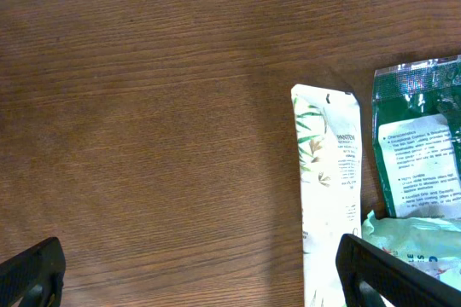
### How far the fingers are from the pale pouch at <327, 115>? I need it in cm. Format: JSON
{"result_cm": 15.0}

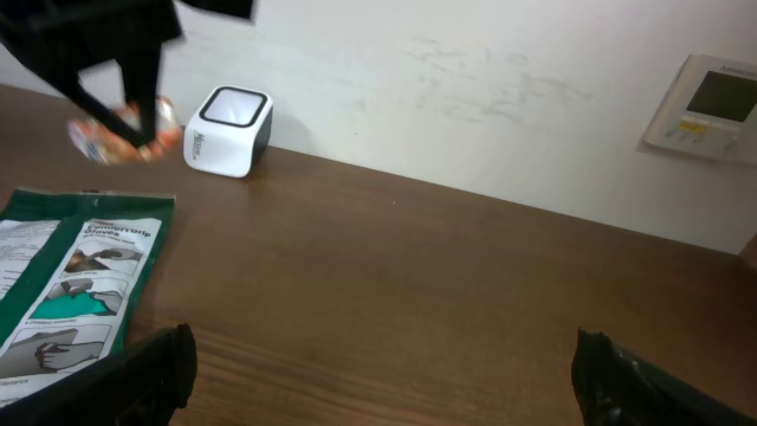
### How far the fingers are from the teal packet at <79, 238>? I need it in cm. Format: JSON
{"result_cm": 35.3}

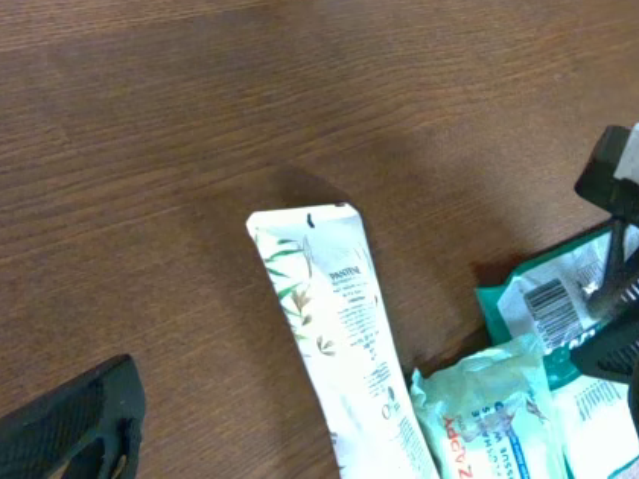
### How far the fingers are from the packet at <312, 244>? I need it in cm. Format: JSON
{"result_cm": 15.6}

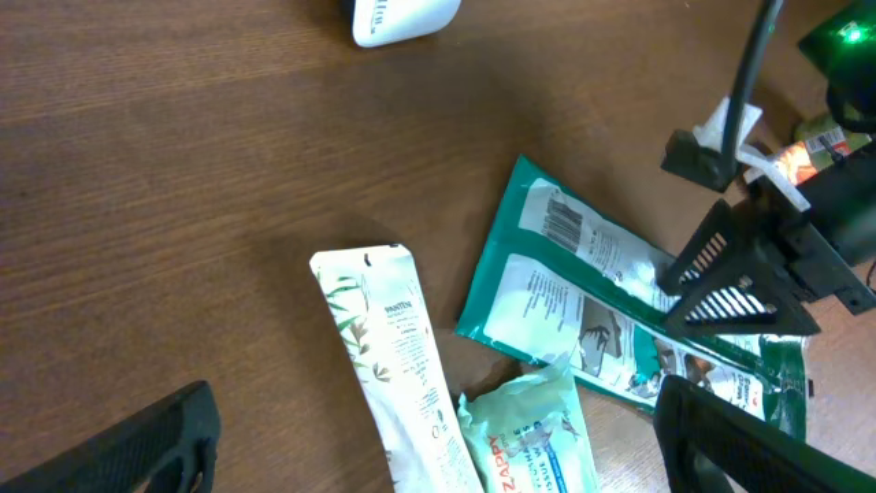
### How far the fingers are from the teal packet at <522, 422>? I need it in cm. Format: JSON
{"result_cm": 17.6}

